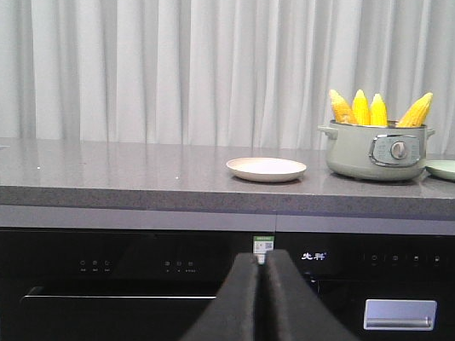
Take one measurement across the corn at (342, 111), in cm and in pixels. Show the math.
True span ~ 8.3 cm
Edges: (335, 91), (347, 123)
Apparent span = sqrt((347 - 335)**2 + (123 - 91)**2) = 34 px
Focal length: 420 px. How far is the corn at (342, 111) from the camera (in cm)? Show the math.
Distance from the camera = focal length * true span / apparent span = 420 * 8.3 / 34 = 102.5 cm
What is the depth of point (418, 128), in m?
0.98
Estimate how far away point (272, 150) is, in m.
1.41
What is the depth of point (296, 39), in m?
1.41
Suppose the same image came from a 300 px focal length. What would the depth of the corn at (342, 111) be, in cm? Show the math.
Distance from the camera = focal length * true span / apparent span = 300 * 8.3 / 34 = 73.2 cm
